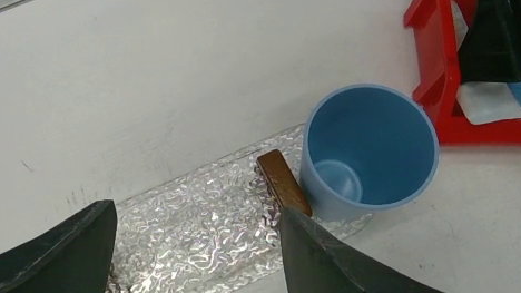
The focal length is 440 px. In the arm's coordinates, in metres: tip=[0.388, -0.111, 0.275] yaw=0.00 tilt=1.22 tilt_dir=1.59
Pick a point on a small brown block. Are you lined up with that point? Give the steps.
Small brown block: at (285, 189)
Spot straight below the gripper: (221, 279)
Gap right in the picture ≈ 0.051 m
Gap up in the picture ≈ 0.059 m
Picture right, in the arm's axes = (cos(yaw), sin(yaw)) = (cos(0.00), sin(0.00)) = (1.000, 0.000)
Picture up, in the arm's axes = (-sin(yaw), cos(yaw)) = (0.000, 1.000)
Move = gap right × picture right + gap up × picture up = 0.051 × (1.000, 0.000) + 0.059 × (0.000, 1.000) = (0.051, 0.059) m
Target = tip + move = (0.388, -0.111) + (0.051, 0.059) = (0.439, -0.052) m
Distance to move = √(0.051² + 0.059²) = 0.078 m
Lined up (within 0.02 m)? 0.078 ≥ 0.02, so no
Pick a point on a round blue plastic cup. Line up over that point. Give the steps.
Round blue plastic cup: at (370, 154)
Spot straight below the gripper: (221, 279)
Gap right in the picture ≈ 0.127 m
Gap up in the picture ≈ 0.100 m
Picture right, in the arm's axes = (cos(yaw), sin(yaw)) = (cos(0.00), sin(0.00)) = (1.000, 0.000)
Picture up, in the arm's axes = (-sin(yaw), cos(yaw)) = (0.000, 1.000)
Move = gap right × picture right + gap up × picture up = 0.127 × (1.000, 0.000) + 0.100 × (0.000, 1.000) = (0.127, 0.100) m
Target = tip + move = (0.388, -0.111) + (0.127, 0.100) = (0.515, -0.011) m
Distance to move = √(0.127² + 0.100²) = 0.162 m
Lined up already (within 0.02 m)? 0.162 ≥ 0.02, so no
